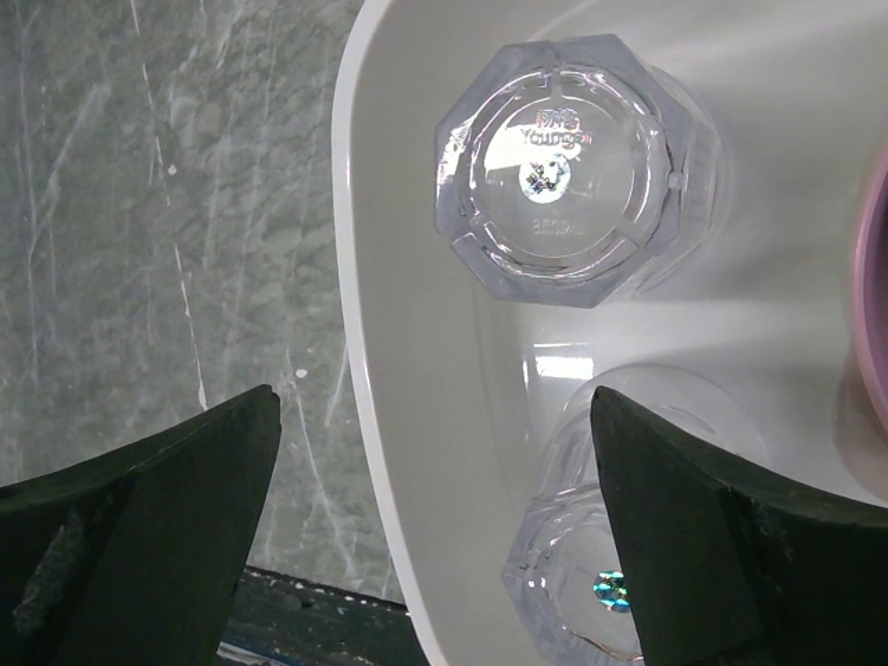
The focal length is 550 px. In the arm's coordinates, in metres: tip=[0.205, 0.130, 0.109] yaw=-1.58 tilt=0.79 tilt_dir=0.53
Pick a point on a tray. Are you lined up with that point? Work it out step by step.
Tray: at (382, 348)
Going straight down, the gripper lands at: (550, 329)
Offset right in the image ≈ -0.036 m
Offset up in the image ≈ 0.004 m
Image right, in the arm's axes = (cos(yaw), sin(yaw)) = (cos(-1.58), sin(-1.58)) = (-0.009, -1.000)
Image up, in the arm's axes = (-sin(yaw), cos(yaw)) = (1.000, -0.009)
Move = offset right × image right + offset up × image up = -0.036 × (-0.009, -1.000) + 0.004 × (1.000, -0.009) = (0.004, 0.036) m
Goal = tip + move = (0.205, 0.130) + (0.004, 0.036) = (0.209, 0.166) m
Distance to move = √(0.004² + 0.036²) = 0.036 m
Lined up (within 0.02 m)? 0.036 ≥ 0.02, so no
